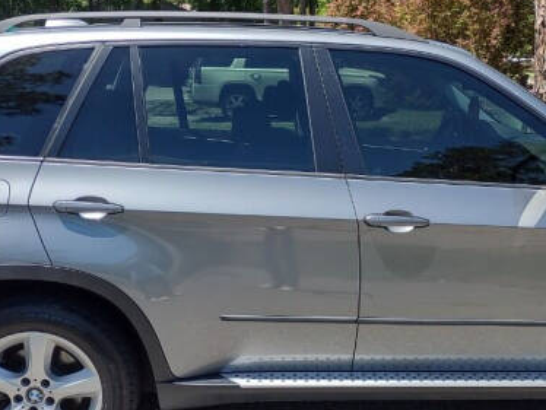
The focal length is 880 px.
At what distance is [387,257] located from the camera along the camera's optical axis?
3.52m

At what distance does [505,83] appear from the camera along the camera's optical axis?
373 cm

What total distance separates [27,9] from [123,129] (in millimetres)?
48818

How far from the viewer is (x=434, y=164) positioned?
12.0 ft

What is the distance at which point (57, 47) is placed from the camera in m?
3.79

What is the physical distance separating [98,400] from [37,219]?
2.57 ft

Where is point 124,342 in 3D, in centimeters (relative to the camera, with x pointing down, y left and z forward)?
(57, 61, 367)

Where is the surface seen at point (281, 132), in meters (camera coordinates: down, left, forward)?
(-0.31, -0.04, 3.71)

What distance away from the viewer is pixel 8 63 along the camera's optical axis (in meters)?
3.78

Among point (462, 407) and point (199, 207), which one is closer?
point (199, 207)

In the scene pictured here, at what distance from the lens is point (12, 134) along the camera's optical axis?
12.1 feet

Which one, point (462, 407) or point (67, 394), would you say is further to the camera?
point (462, 407)

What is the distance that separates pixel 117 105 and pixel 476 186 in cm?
154

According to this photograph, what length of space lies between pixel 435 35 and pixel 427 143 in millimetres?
11835

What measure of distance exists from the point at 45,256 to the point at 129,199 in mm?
390

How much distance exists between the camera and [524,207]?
11.6 ft

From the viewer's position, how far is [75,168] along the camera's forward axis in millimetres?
3611

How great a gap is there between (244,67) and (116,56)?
1.77 feet

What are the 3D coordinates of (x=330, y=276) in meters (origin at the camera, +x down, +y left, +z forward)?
(0.29, -0.24, 3.54)

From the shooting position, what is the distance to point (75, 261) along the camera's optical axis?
352cm
